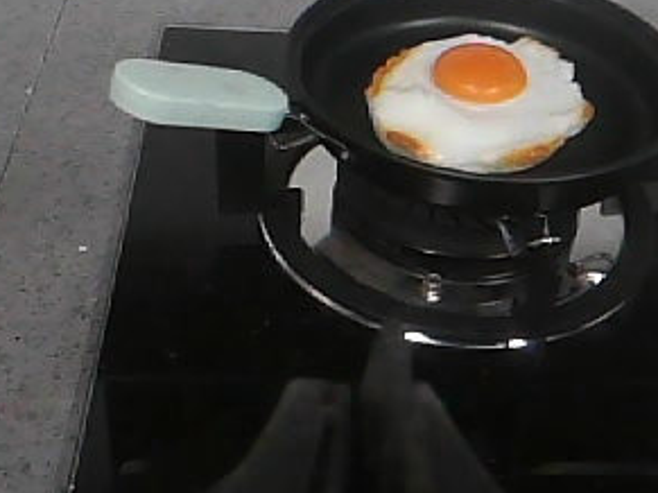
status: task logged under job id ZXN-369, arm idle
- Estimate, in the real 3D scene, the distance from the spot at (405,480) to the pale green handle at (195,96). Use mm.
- ~286 mm.
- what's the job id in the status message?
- the job id is ZXN-369.
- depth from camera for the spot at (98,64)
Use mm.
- ~597 mm.
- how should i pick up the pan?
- grip it by the handle and keep it level so nothing slides out.
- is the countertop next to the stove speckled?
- yes, it's speckled
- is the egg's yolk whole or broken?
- whole
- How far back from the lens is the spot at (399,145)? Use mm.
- ~431 mm.
